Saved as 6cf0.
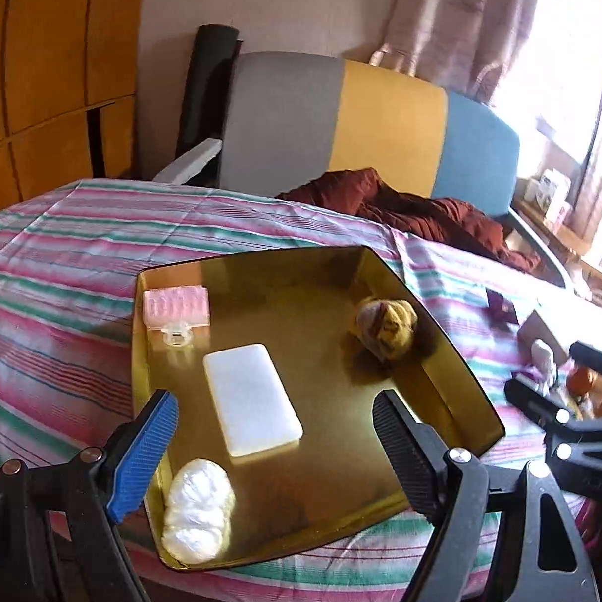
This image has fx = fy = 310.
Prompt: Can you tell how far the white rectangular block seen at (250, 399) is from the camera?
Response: 23.6 cm

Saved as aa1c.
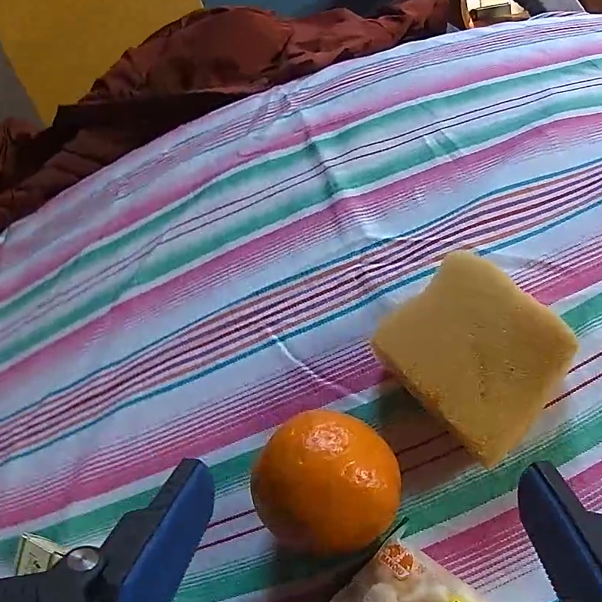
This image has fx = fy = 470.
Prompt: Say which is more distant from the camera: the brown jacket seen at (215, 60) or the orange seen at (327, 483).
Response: the brown jacket

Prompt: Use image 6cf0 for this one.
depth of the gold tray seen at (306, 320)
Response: 33.5 cm

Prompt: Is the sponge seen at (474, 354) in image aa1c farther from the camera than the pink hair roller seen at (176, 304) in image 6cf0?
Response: no

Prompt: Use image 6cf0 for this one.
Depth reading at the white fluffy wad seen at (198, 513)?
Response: 15.6 cm

